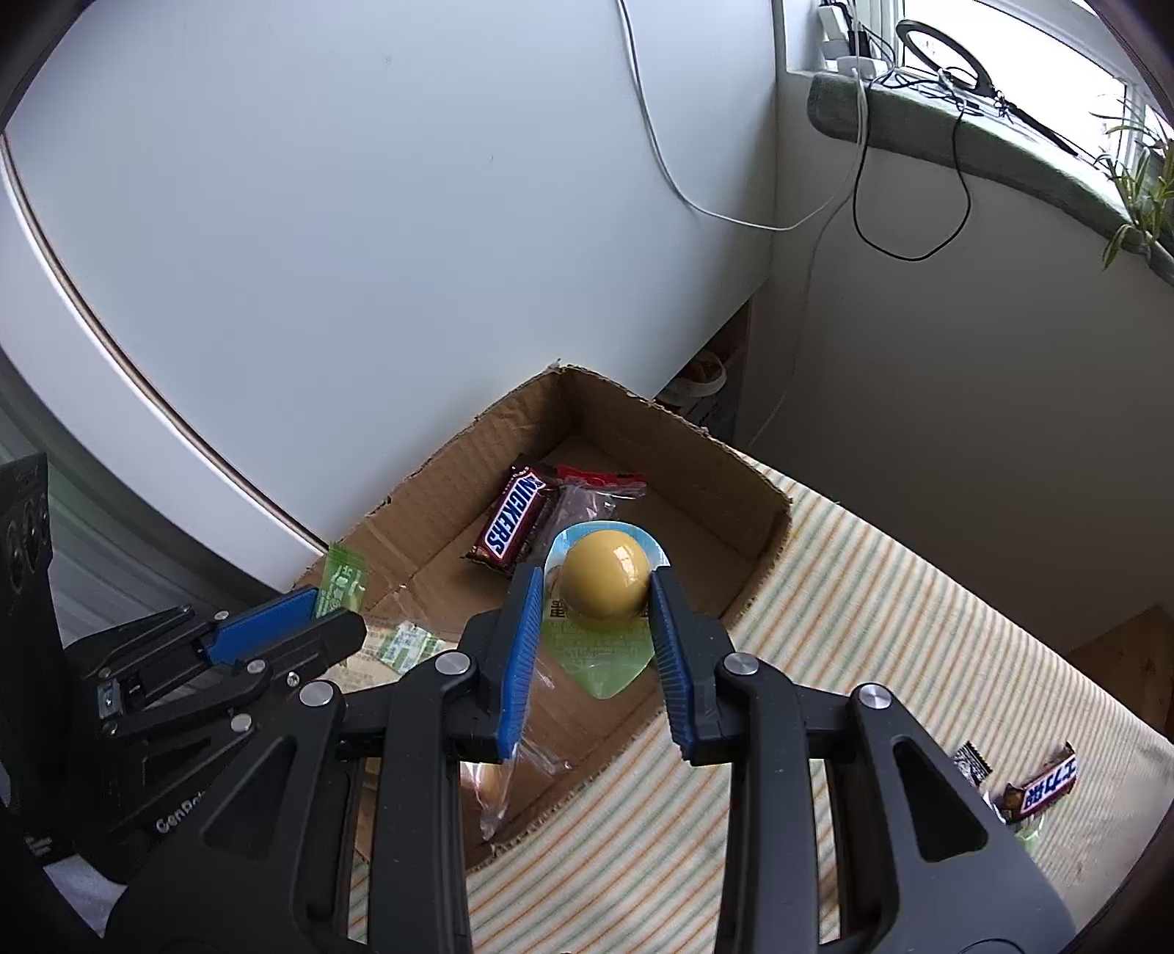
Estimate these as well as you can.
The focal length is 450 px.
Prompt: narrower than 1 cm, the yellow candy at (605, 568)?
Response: No

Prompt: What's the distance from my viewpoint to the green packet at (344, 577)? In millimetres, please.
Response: 153 mm

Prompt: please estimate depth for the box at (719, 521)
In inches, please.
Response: 9.4 in

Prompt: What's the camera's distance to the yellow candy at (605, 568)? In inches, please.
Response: 4.2 in

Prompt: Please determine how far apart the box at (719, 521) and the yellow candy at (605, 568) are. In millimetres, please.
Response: 148 mm

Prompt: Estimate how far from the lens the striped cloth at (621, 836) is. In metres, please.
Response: 0.164 m

